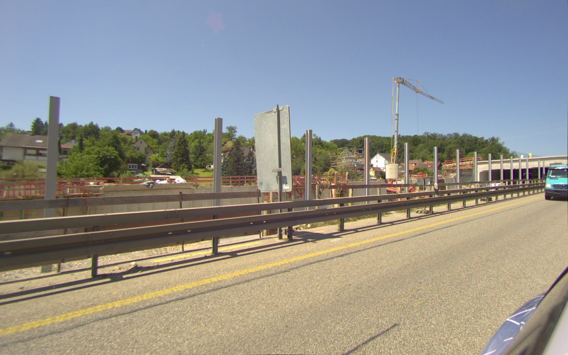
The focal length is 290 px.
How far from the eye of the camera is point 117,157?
70.4 m

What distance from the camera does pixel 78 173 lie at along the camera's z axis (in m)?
53.5

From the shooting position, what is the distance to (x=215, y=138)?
11345mm

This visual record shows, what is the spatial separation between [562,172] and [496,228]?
17.5 metres

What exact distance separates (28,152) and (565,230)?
86.8 meters

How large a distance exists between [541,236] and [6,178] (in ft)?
109

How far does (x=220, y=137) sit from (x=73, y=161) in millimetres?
56428

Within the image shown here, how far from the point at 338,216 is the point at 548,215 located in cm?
928

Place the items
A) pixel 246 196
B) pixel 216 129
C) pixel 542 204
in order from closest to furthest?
1. pixel 246 196
2. pixel 216 129
3. pixel 542 204

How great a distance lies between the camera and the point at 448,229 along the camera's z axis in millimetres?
8353

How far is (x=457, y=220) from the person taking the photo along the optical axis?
9862 millimetres

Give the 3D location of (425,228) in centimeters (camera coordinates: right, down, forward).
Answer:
(421, 151, 849)

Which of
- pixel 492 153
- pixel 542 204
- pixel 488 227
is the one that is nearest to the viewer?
pixel 488 227

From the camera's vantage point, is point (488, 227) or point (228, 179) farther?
point (228, 179)

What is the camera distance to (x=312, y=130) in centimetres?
1449

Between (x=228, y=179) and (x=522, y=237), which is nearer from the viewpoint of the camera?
(x=522, y=237)

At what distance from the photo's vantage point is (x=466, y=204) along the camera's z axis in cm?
1482

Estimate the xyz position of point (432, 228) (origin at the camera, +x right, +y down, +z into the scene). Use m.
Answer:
(4.37, 1.51, 8.45)

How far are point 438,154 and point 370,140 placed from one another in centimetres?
987

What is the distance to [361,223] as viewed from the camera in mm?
9508

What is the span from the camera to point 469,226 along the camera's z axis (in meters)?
8.81

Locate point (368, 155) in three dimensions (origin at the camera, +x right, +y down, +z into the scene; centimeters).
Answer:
(530, -108, 1765)

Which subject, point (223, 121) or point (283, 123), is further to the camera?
point (223, 121)
